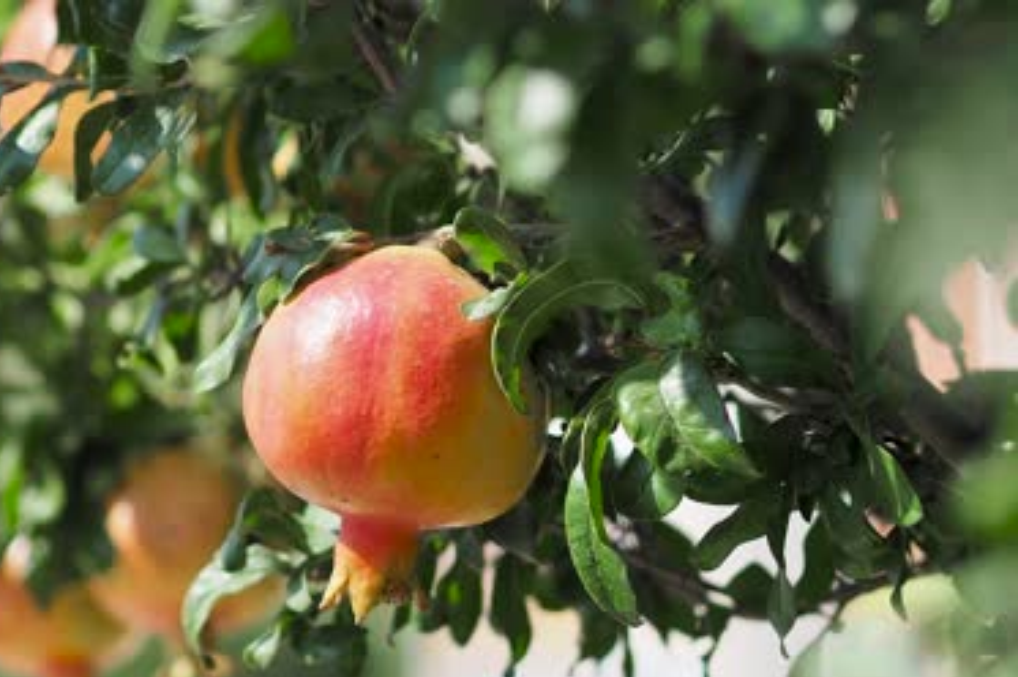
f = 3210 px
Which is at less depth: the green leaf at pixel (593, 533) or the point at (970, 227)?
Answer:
The point at (970, 227) is the nearer one.
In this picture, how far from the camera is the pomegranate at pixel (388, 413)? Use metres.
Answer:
That's 0.895 metres.
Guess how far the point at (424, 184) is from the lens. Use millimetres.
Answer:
The camera is 1098 millimetres from the point at (424, 184).
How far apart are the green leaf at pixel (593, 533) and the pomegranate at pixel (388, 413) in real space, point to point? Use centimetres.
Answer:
That's roughly 7.2 centimetres.
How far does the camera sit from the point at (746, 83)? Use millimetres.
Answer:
Roughly 766 millimetres.
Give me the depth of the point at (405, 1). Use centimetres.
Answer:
It's about 106.7 centimetres away.
